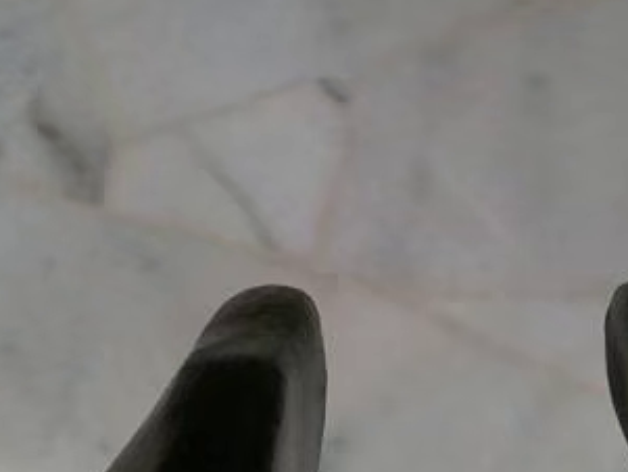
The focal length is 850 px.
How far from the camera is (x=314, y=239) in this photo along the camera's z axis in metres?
0.740

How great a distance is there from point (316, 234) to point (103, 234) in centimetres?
18.8

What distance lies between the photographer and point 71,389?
2.387 feet

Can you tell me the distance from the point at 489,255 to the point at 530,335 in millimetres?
77

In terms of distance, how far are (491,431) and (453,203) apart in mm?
198

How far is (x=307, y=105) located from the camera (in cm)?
78.0

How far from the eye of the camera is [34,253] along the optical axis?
0.762 metres

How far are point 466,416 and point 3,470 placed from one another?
0.389m

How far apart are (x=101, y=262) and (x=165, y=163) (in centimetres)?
10.4

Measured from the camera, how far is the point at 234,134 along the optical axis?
0.776 metres

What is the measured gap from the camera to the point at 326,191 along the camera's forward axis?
75.1 cm

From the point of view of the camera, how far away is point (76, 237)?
762 millimetres

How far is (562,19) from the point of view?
0.808 m

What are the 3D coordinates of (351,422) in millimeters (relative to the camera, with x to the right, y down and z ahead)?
(32, 156, 698)

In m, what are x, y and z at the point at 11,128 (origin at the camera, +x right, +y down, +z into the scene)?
(-0.277, -0.098, 0.801)

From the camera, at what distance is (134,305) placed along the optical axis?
74.0cm

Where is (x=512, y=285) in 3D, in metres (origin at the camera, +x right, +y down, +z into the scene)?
(0.170, 0.043, 0.714)

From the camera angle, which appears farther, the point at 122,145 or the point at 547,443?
the point at 122,145

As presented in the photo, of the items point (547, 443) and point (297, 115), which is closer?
point (547, 443)

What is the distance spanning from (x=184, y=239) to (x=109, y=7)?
0.832 feet

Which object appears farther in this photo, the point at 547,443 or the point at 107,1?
the point at 107,1
